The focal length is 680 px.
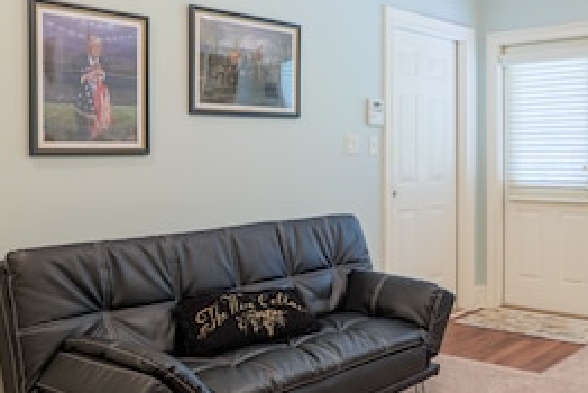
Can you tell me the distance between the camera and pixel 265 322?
298 centimetres

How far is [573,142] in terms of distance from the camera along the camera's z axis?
472 centimetres

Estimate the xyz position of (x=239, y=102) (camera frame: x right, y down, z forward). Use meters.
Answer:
(-0.27, -0.50, 3.62)

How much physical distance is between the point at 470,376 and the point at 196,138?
192 centimetres

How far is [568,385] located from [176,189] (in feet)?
7.32

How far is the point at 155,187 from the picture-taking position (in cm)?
332

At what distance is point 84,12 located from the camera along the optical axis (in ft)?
9.88

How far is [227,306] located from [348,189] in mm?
1481

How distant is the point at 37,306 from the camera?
8.64ft

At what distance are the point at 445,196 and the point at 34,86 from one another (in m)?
3.04

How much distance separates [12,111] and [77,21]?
46 cm

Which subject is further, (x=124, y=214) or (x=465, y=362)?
(x=465, y=362)

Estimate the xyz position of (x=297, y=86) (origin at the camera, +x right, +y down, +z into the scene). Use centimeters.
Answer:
(4, -63, 388)

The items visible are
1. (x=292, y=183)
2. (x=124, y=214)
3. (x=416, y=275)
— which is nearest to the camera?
(x=124, y=214)

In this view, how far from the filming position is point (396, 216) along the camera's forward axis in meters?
4.57

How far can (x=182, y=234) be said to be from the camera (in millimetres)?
3157

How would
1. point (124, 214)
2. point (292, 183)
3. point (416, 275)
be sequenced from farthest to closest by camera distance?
point (416, 275) > point (292, 183) > point (124, 214)

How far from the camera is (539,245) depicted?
4.95 m

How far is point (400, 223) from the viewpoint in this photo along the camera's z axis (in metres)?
4.61

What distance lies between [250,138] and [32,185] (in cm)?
113

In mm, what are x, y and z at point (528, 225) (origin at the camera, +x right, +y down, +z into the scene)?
(1797, 222, 5006)

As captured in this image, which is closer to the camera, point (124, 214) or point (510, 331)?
point (124, 214)
